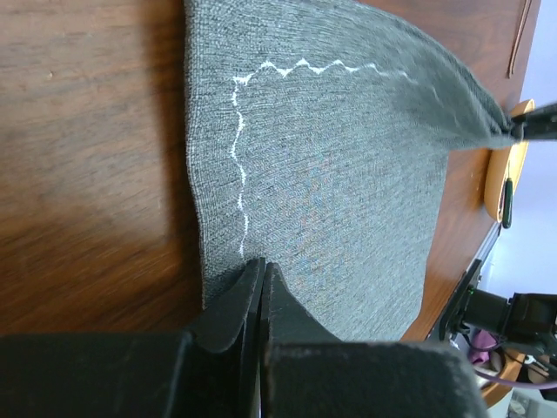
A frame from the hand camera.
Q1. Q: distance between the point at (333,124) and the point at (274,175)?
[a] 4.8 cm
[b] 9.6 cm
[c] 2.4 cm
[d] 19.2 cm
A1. a

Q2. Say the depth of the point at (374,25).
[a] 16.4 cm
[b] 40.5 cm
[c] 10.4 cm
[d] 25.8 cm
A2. a

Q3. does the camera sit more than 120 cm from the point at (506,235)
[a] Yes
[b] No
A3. b

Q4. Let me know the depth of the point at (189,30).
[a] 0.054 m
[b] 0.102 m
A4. b

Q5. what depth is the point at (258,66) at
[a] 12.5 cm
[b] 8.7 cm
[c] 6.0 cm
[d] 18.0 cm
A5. a

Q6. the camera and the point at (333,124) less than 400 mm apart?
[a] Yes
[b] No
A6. a

